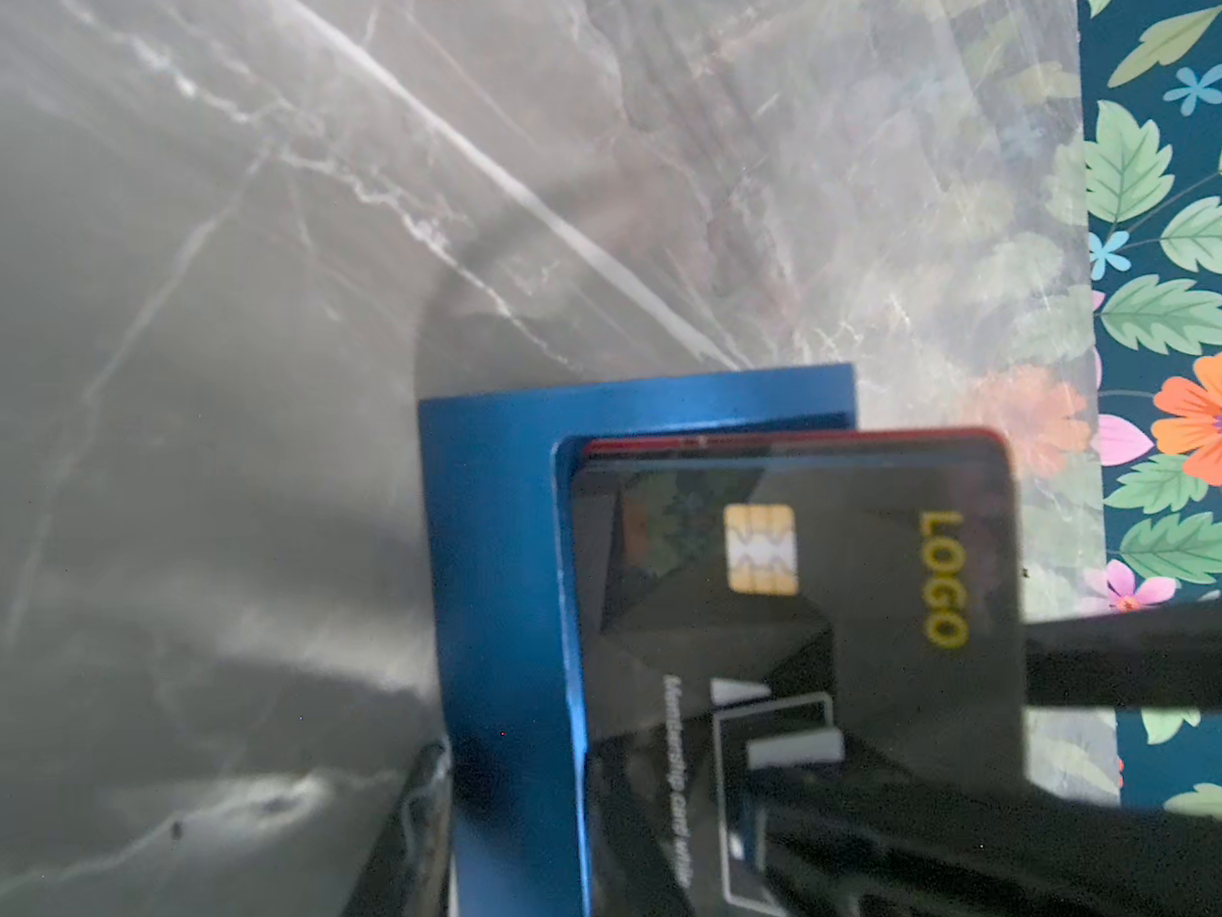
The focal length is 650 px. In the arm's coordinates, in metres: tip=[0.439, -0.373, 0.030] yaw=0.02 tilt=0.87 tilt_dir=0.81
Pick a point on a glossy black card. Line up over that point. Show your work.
Glossy black card: pixel (799, 626)
Spot straight below the gripper: (530, 772)
Gap right in the picture ≈ 0.015 m
Gap up in the picture ≈ 0.024 m
Picture right, in the arm's axes = (cos(yaw), sin(yaw)) = (cos(0.02), sin(0.02)) = (1.000, 0.020)
Picture up, in the arm's axes = (-sin(yaw), cos(yaw)) = (-0.020, 1.000)
Move = gap right × picture right + gap up × picture up = 0.015 × (1.000, 0.020) + 0.024 × (-0.020, 1.000) = (0.015, 0.024) m
New position = tip + move = (0.439, -0.373) + (0.015, 0.024) = (0.454, -0.349) m
Length of the move = √(0.015² + 0.024²) = 0.028 m
Already lined up (within 0.02 m)? 0.028 ≥ 0.02, so no
